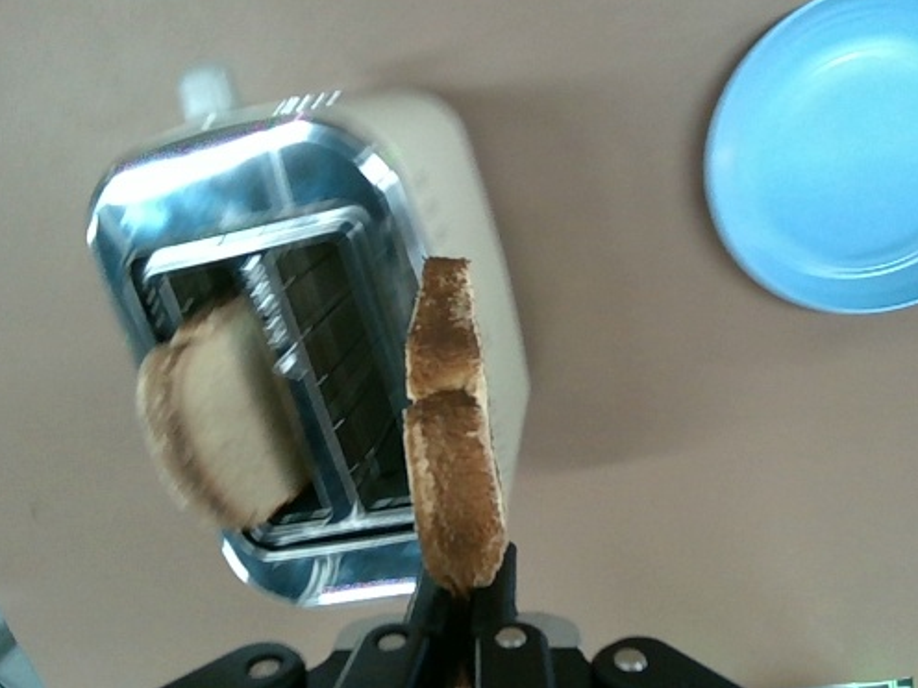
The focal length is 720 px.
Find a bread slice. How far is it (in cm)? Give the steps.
Pixel: (211, 402)
Endpoints: (181, 327), (258, 524)
Size in the image = √((258 - 181)² + (524 - 327)²) = 212 px
Actual size ≈ 9.7 cm
Depth = focal length × actual size / size in the image = 720 × 9.7 / 212 = 32.9 cm
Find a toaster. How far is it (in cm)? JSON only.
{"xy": [308, 204], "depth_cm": 29.9}
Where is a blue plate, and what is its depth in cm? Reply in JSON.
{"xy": [887, 130], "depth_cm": 43.4}
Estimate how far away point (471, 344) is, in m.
0.160
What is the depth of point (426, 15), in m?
0.443
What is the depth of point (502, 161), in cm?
46.9
